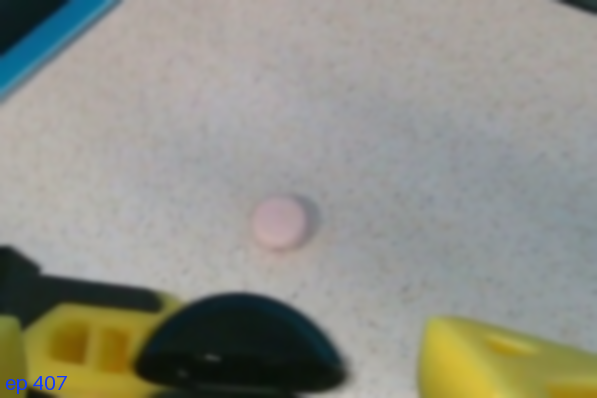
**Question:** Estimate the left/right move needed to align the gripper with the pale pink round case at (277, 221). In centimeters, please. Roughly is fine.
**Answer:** right 5 centimetres

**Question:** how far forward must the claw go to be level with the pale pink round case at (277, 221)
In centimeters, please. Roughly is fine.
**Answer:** approx. 36 centimetres

